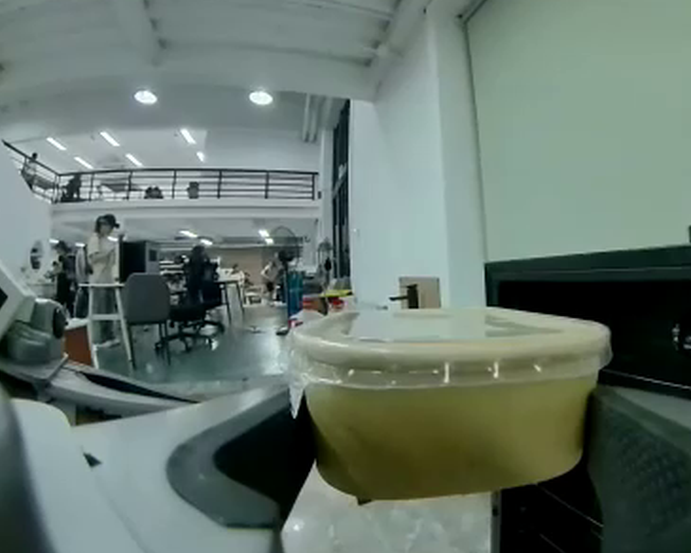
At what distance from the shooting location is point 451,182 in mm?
1219

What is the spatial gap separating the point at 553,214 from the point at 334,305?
6.108 ft

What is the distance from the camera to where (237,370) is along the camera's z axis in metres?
2.474

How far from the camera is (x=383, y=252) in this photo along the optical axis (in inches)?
84.35

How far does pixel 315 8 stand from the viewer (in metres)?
1.601

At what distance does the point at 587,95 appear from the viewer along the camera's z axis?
581 mm

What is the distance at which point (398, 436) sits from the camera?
0.064m

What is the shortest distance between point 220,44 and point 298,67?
2.229ft

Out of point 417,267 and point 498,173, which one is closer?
point 498,173

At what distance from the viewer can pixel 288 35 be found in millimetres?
1864

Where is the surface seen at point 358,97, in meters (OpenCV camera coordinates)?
(0.037, -1.555, 2.283)

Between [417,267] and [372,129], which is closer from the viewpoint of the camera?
[417,267]

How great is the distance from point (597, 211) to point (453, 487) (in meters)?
0.946

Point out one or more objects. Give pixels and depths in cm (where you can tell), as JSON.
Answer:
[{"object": "lidded tan container", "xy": [445, 404], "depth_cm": 5.8}, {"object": "black mini fridge", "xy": [629, 322]}]

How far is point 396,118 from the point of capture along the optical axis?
1.782 metres

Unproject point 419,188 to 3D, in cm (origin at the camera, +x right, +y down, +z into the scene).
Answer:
(38.4, -48.0, 147.2)

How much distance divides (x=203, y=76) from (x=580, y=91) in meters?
2.698

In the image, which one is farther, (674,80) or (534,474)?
(674,80)
